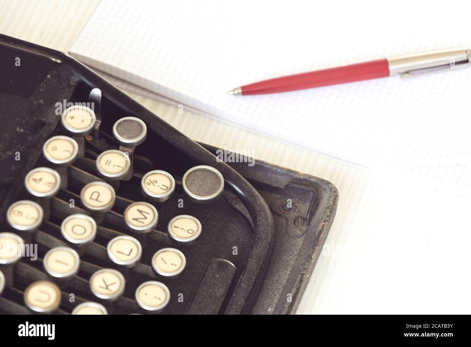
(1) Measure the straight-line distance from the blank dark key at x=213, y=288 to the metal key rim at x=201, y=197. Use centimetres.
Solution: 4.2 cm
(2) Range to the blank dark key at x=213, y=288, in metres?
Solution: 0.374 m
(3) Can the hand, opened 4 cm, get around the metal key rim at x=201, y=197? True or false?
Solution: True
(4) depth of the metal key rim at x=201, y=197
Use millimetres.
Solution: 387 mm
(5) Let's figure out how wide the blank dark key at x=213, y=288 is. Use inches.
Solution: 0.5 in
